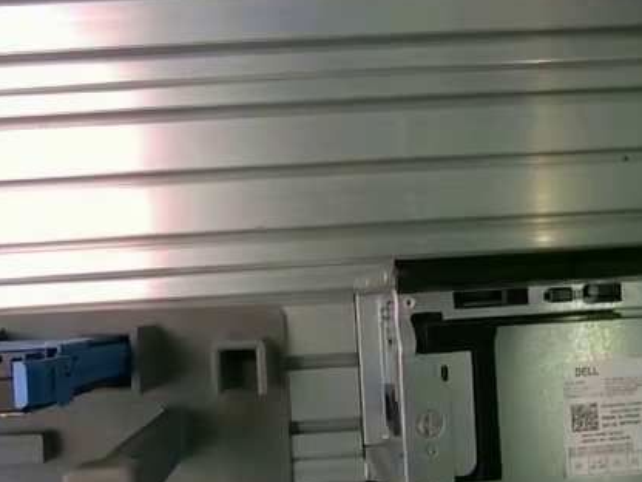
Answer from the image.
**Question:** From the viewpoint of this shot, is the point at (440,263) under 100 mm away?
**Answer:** nope

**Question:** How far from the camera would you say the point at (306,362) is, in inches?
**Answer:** About 14.7 in.

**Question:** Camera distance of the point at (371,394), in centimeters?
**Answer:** Its depth is about 35.9 cm.

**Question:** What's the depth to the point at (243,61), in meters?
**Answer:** Around 0.391 m.

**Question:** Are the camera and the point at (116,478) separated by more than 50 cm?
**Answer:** nope

